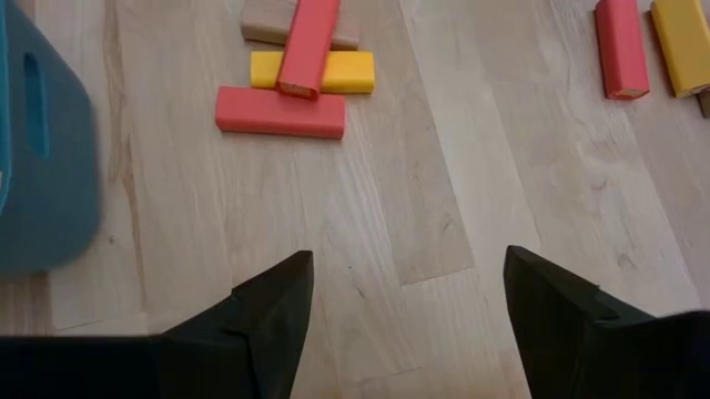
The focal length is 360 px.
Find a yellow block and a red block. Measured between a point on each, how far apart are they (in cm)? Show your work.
Yellow block: at (348, 77), depth ~ 21.8 cm
Red block: at (255, 111), depth ~ 20.8 cm
Difference in the image plane ~ 5.9 cm
Depth difference = 21.8 - 20.8 = 1.0 cm
Distance = sqrt(difference in the image plane**2 + depth difference**2) = sqrt(5.9**2 + 1.0**2) = 6.0 cm
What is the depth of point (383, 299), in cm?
20.5
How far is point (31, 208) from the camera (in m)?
0.136
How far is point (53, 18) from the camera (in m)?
0.223
